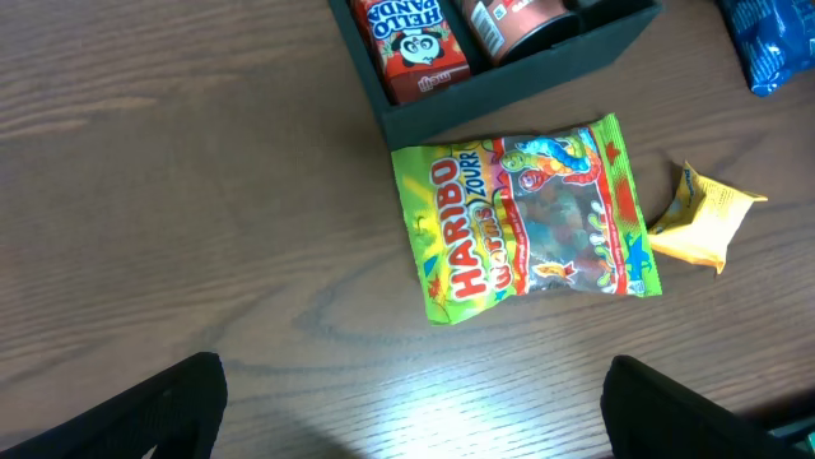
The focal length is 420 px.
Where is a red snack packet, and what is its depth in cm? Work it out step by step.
Location: (423, 63)
Edge pixels: (378, 53), (446, 23)
Span in pixels = √((446 - 378)² + (53 - 23)²) = 74 px
Real span ≈ 5.4 cm
Distance from the camera = focal length · real span / span in pixels = 420 · 5.4 / 74 = 30.6 cm
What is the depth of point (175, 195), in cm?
34.0
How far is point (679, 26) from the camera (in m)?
0.35
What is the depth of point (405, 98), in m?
0.29
